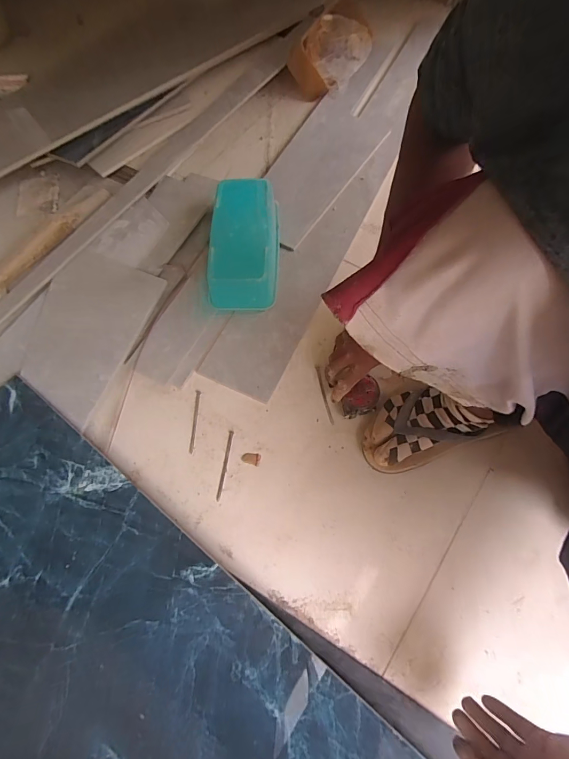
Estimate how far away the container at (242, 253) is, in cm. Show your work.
Edge pixels: (248, 179), (240, 311)
True size ≈ 24.7 cm
Apparent size = √((248 - 240)² + (311 - 179)²) = 132 px
Focal length ≈ 370 px
Distance = focal length · true size / apparent size = 370 · 24.7 / 132 = 69.2 cm
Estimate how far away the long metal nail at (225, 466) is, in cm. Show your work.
Edge pixels: (232, 430), (218, 501)
True size ≈ 11.5 cm
Apparent size = √((232 - 218)² + (501 - 430)²) = 72 px
Distance = focal length · true size / apparent size = 370 · 11.5 / 72 = 59.1 cm
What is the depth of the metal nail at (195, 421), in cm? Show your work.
Edge pixels: (198, 389), (191, 454)
True size ≈ 10.8 cm
Apparent size = √((198 - 191)² + (454 - 389)²) = 65 px
Distance = focal length · true size / apparent size = 370 · 10.8 / 65 = 61.5 cm
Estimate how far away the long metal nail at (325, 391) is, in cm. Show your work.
Edge pixels: (318, 365), (332, 425)
True size ≈ 10.3 cm
Apparent size = √((332 - 318)² + (425 - 365)²) = 62 px
Distance = focal length · true size / apparent size = 370 · 10.3 / 62 = 61.5 cm
